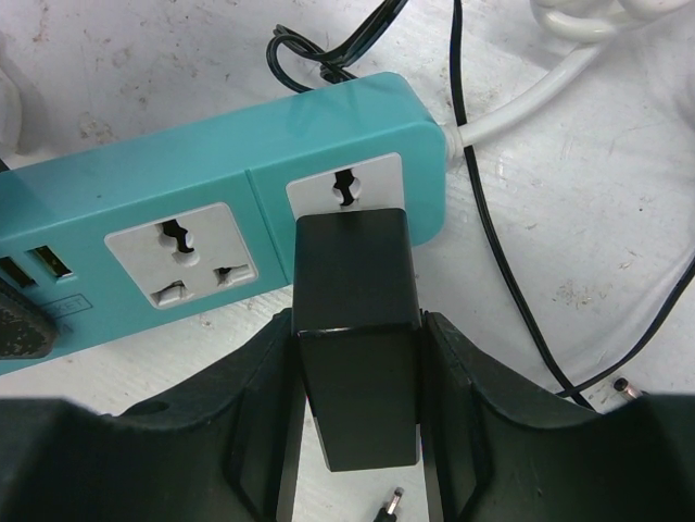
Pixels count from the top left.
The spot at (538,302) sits 17.7 cm from the camera.
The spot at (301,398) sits 12.5 cm from the camera.
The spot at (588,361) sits 17.5 cm from the camera.
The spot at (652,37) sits 16.0 cm from the camera.
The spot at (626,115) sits 16.4 cm from the camera.
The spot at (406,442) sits 13.6 cm from the camera.
